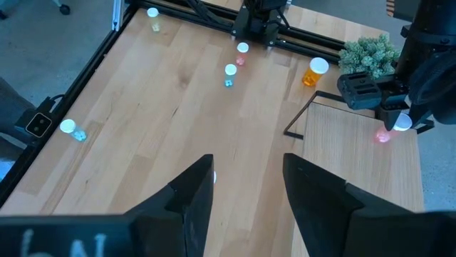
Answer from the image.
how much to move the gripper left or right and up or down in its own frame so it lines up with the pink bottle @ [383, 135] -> It's 9.9 in right and 3.5 in down in the gripper's frame.
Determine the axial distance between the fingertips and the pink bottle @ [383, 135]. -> Looks like 10.1 in.
